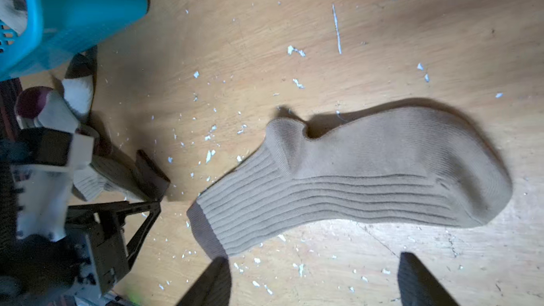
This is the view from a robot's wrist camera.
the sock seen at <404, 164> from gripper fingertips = 107 mm
